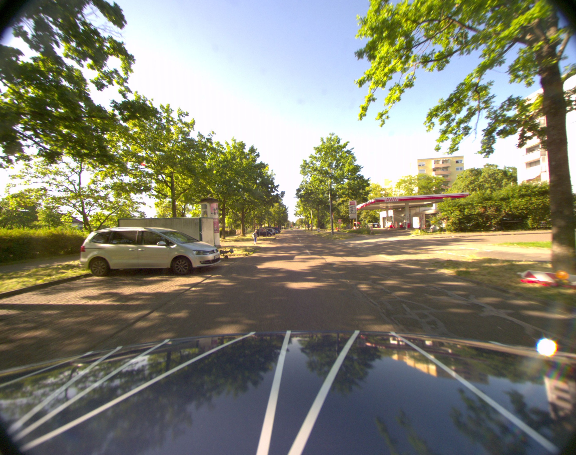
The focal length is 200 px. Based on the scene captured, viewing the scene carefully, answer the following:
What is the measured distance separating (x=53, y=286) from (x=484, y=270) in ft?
44.1

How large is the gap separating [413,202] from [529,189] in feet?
59.8

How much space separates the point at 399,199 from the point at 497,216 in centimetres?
1268

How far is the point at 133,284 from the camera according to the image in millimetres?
6594

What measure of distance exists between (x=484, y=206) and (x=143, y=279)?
26.9 metres

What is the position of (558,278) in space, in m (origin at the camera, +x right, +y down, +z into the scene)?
(5.98, 1.07, 4.49)

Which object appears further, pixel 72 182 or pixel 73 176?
pixel 73 176

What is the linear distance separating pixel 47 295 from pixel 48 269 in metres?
6.21

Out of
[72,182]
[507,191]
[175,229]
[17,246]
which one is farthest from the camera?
[507,191]

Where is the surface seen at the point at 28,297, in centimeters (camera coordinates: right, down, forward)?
(-701, 182, 544)

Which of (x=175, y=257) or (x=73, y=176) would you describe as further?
(x=73, y=176)

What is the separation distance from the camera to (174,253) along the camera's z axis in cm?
701

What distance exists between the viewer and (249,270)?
8404 millimetres

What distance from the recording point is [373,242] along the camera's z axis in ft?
60.0

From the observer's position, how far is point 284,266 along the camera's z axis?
344 inches

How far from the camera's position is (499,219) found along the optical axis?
18.8 metres

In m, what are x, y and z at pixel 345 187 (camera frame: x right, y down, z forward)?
(7.84, -5.86, 28.18)

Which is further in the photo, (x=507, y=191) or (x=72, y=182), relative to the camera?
(x=507, y=191)

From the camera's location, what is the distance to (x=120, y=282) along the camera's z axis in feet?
22.3

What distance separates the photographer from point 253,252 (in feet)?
44.5

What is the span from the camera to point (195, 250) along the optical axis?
24.2 feet

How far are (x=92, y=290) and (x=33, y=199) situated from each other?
18.2m

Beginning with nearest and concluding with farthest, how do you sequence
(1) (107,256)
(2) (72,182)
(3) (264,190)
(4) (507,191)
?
(1) (107,256) < (2) (72,182) < (4) (507,191) < (3) (264,190)
